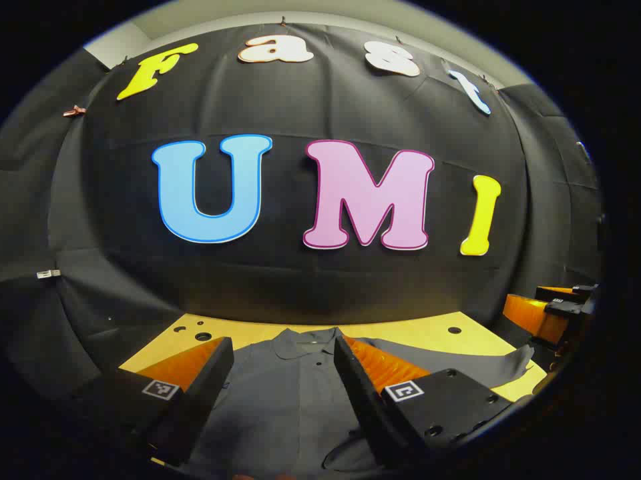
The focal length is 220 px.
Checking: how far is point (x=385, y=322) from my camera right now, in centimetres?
The camera is separated from point (x=385, y=322) by 67.7 cm.

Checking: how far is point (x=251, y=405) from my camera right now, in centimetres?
The camera is separated from point (x=251, y=405) by 28.9 cm.

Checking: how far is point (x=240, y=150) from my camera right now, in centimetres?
The camera is separated from point (x=240, y=150) by 46.2 cm.

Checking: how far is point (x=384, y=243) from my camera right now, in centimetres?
The camera is separated from point (x=384, y=243) by 55.3 cm.

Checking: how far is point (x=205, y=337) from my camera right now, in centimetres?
The camera is separated from point (x=205, y=337) by 52.5 cm.

